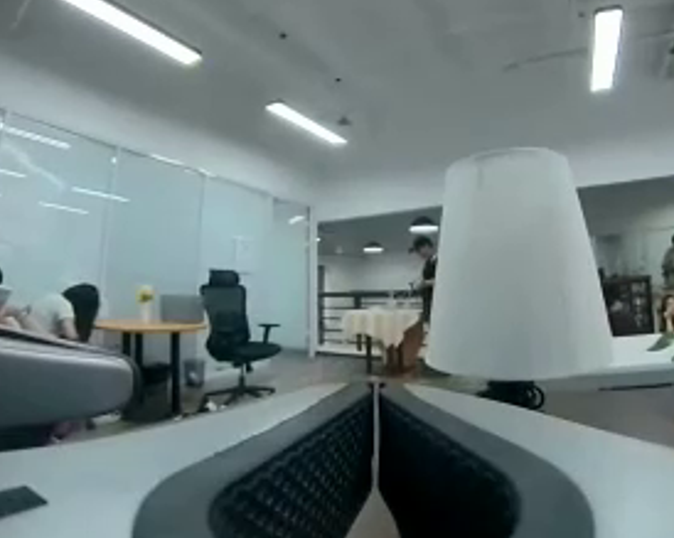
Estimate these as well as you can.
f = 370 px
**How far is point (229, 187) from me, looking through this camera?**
Approx. 4.52 m.

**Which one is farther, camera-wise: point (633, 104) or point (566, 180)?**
Point (633, 104).

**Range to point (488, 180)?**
Approx. 0.26 m.

